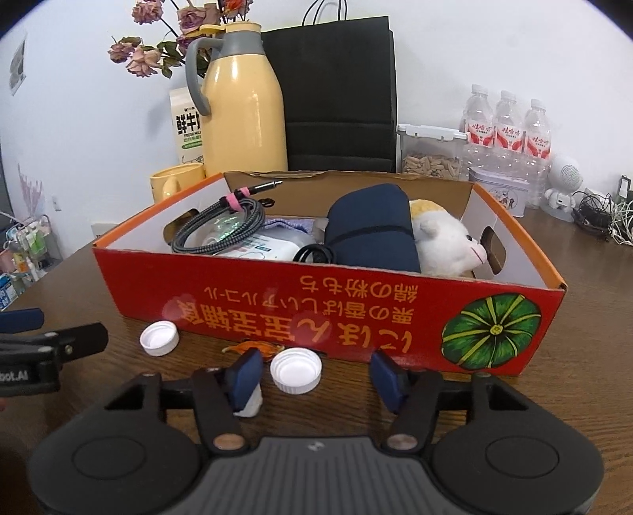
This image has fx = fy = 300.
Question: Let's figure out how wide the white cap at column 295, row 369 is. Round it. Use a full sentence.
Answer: For the white cap at column 295, row 369, the width is 3 centimeters.

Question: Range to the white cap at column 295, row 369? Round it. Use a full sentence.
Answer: From the lens, the white cap at column 295, row 369 is about 17 centimeters away.

